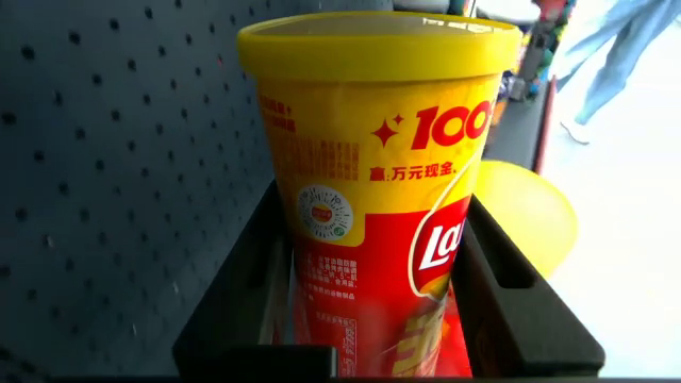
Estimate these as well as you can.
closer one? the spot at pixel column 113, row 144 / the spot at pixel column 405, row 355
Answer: Looks like the spot at pixel column 405, row 355.
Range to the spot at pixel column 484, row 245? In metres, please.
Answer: Looks like 0.095 meters.
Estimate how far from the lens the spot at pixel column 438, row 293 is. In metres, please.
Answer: I'd say 0.096 meters.
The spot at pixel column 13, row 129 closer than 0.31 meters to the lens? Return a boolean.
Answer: True
